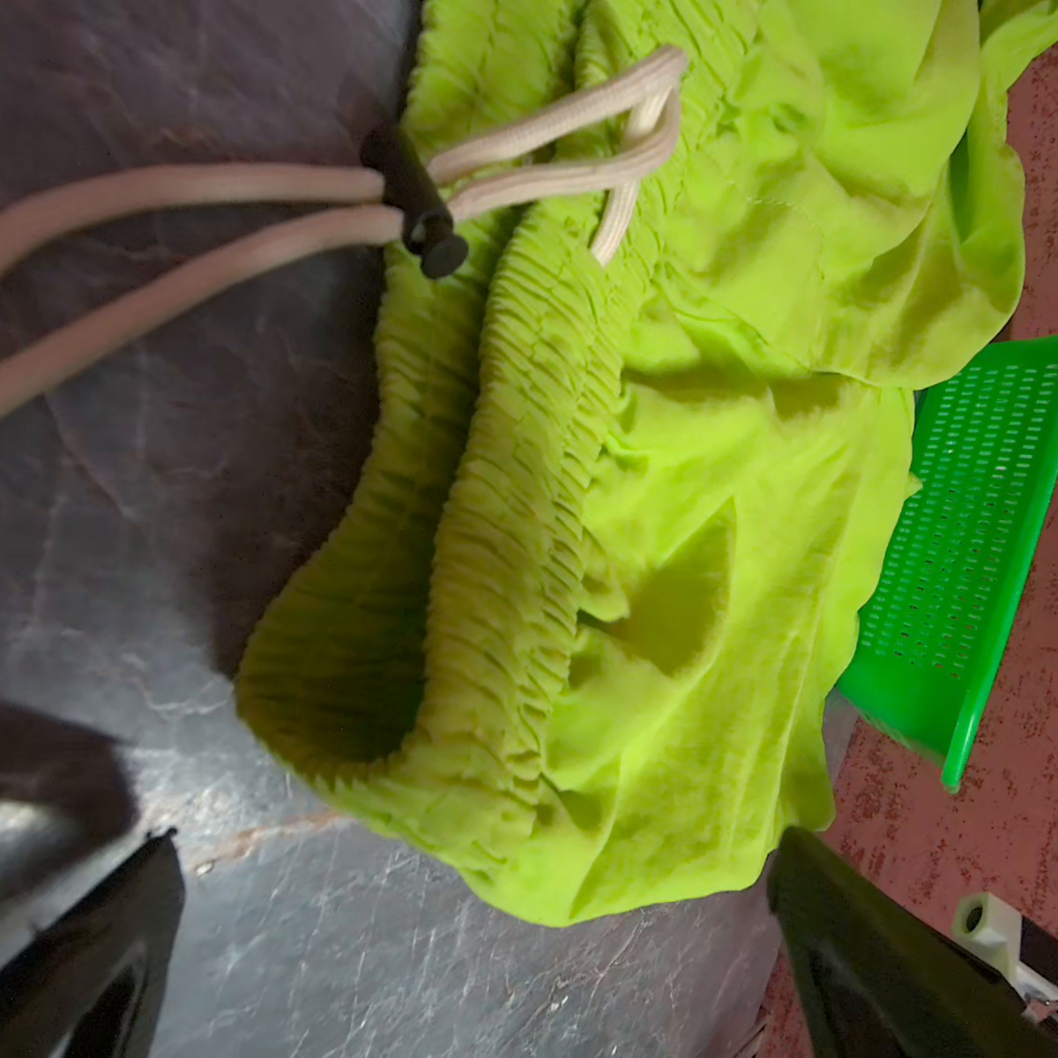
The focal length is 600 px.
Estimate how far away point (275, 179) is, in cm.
9.1
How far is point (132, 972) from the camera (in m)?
0.08
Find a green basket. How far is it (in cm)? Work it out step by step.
Pixel: (992, 431)
Edge pixels: (900, 740), (1019, 341)
Apparent span = √((1019 − 900)² + (740 − 341)²) = 416 px
Physical span ≈ 31.8 cm
Distance = focal length × physical span ÷ apparent span = 600 × 31.8 ÷ 416 = 45.9 cm
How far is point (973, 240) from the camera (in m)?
0.36
